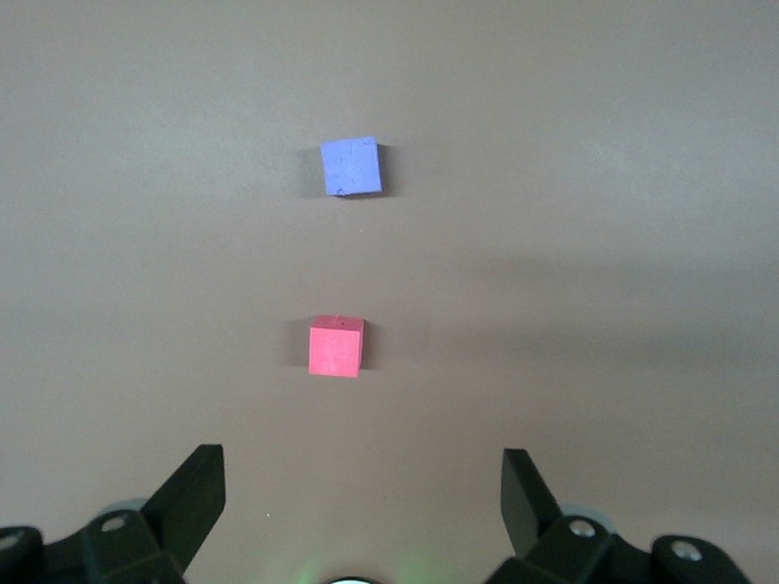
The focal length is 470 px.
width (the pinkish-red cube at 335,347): 6.3 cm
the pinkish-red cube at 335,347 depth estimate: 56.7 cm
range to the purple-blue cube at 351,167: 52.6 cm
